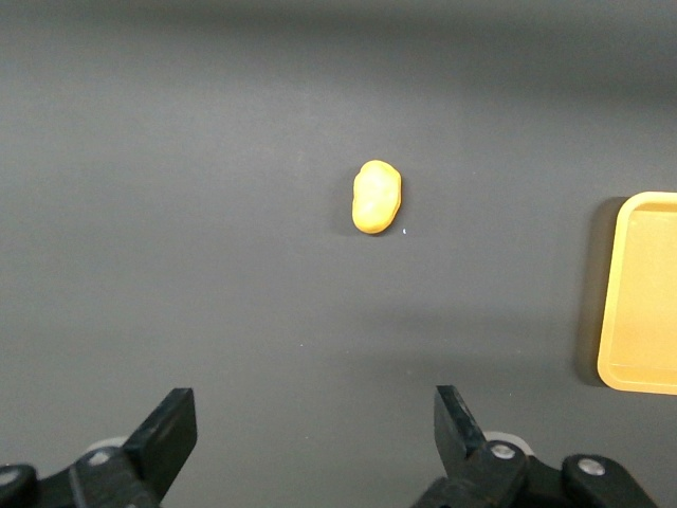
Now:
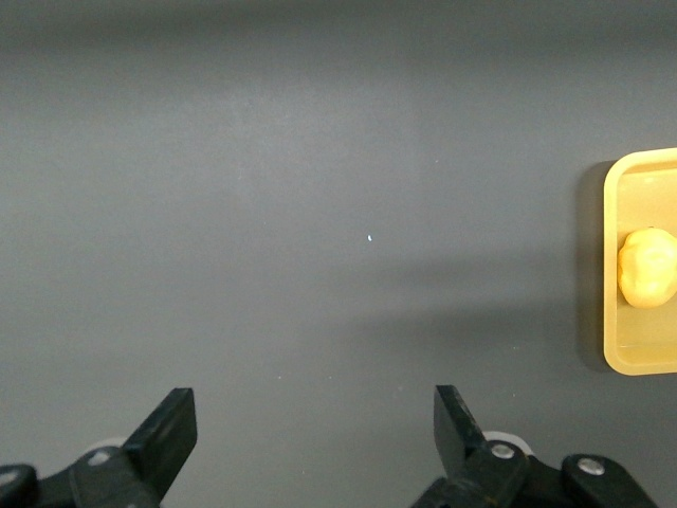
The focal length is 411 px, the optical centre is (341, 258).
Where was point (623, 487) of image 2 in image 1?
on the gripper
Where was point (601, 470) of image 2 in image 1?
on the gripper
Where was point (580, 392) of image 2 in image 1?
[570, 402]
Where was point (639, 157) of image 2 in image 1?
[651, 196]
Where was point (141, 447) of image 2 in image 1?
on the gripper
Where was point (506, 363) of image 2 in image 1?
[507, 364]
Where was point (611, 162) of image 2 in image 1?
[626, 198]
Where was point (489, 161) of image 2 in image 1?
[519, 181]
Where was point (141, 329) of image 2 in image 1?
[184, 281]
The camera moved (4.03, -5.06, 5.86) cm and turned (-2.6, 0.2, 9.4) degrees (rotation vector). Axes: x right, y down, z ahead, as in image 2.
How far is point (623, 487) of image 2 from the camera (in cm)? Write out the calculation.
Match in image 1: it moves with the camera, so can't triangulate
Estimated depth ≈ 9.1 cm
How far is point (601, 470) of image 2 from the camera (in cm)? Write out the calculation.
Match in image 1: it moves with the camera, so can't triangulate
Estimated depth ≈ 9.4 cm
